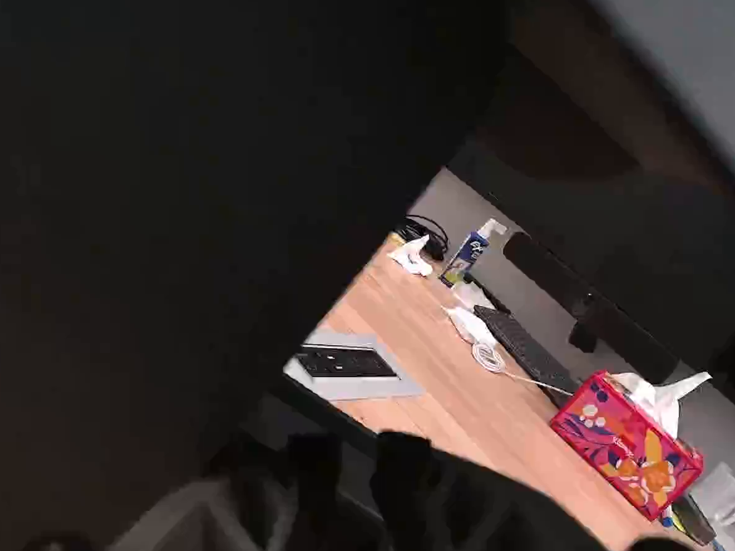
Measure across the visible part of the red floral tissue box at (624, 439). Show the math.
Physical span ~ 22.8 cm
Opposite edges: (575, 393), (682, 493)
Apparent span = sqrt((682 - 575)**2 + (493 - 393)**2) = 146 px
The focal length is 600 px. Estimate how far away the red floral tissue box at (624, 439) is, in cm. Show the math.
Distance from the camera = focal length * physical span / apparent span = 600 * 22.8 / 146 = 93.7 cm
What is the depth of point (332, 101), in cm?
7.9
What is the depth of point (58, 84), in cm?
7.9
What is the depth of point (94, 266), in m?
0.088
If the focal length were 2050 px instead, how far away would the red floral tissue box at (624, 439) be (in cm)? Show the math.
Distance from the camera = focal length * physical span / apparent span = 2050 * 22.8 / 146 = 320.1 cm
